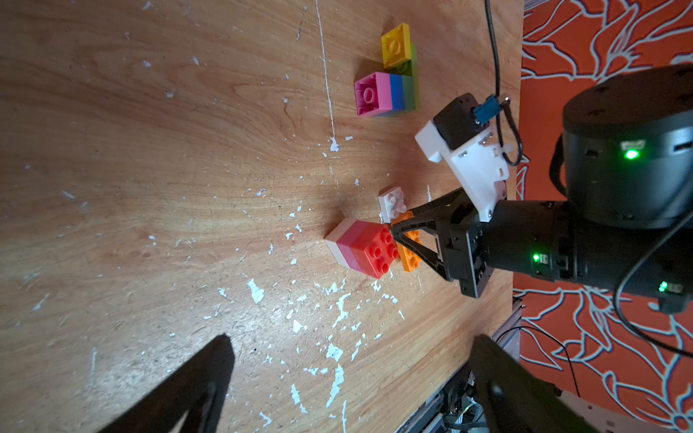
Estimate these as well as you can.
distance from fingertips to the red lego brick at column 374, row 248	10.1 centimeters.
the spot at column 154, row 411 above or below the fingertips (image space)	Below.
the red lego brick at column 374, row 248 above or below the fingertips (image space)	Above.
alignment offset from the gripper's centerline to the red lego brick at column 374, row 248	Right 1.9 centimeters, down 2.5 centimeters.
